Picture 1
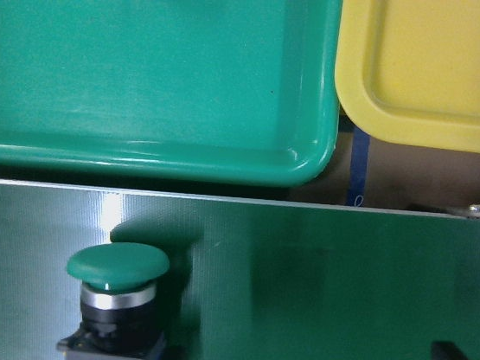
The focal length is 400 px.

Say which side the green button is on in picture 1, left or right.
left
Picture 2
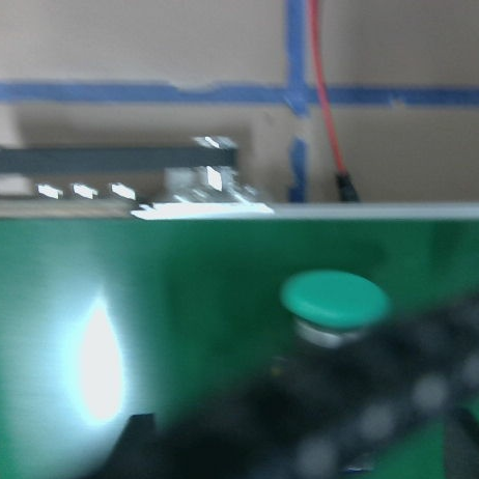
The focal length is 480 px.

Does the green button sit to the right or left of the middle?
right
